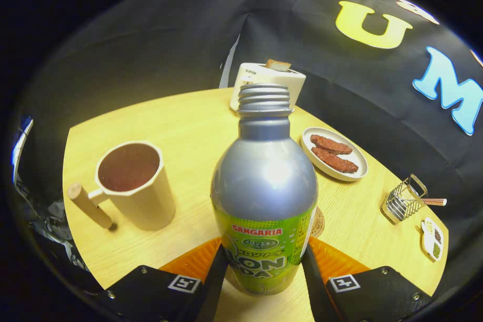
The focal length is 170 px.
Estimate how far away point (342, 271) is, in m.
0.082
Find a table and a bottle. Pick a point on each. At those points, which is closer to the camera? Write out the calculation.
Table: pixel (187, 127), depth ≈ 40.2 cm
Bottle: pixel (264, 185), depth ≈ 7.8 cm
Comparison: 7.8 < 40.2
Answer: bottle
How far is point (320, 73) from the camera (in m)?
0.585
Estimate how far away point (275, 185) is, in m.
0.079
